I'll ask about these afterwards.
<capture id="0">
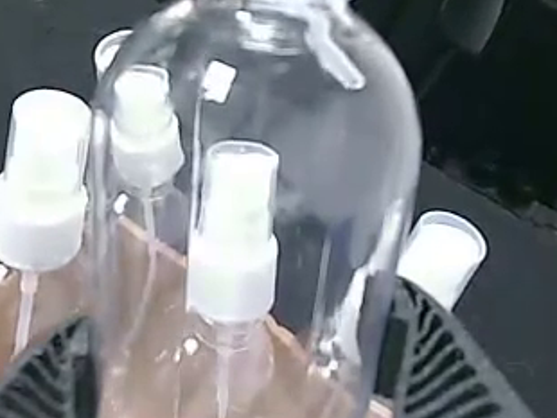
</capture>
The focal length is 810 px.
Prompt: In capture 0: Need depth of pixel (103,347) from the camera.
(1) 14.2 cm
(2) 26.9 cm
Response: (1) 14.2 cm

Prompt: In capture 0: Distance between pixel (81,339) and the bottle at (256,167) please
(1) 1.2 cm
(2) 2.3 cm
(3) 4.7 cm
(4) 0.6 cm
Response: (3) 4.7 cm

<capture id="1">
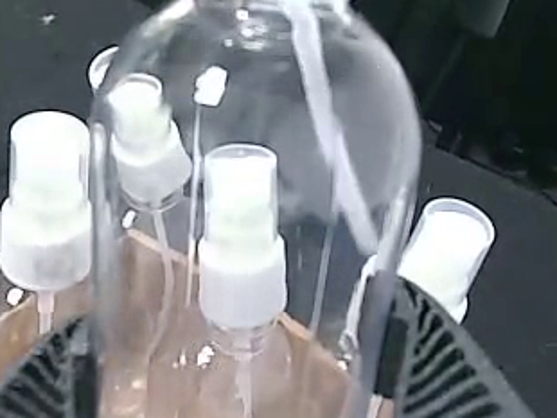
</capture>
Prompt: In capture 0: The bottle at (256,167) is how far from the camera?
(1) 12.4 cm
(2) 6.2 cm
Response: (1) 12.4 cm

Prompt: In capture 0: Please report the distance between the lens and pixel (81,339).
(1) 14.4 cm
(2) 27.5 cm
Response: (1) 14.4 cm

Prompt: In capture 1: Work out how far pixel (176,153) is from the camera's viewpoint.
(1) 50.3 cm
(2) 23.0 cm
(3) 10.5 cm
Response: (3) 10.5 cm

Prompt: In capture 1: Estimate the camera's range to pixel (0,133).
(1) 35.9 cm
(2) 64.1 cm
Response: (1) 35.9 cm

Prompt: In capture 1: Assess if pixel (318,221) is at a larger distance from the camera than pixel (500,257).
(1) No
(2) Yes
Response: (1) No

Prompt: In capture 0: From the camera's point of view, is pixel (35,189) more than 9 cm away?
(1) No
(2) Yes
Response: (2) Yes

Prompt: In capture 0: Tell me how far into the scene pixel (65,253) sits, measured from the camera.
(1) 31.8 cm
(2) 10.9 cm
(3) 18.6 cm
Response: (3) 18.6 cm

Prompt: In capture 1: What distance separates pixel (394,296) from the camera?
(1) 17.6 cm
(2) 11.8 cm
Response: (2) 11.8 cm

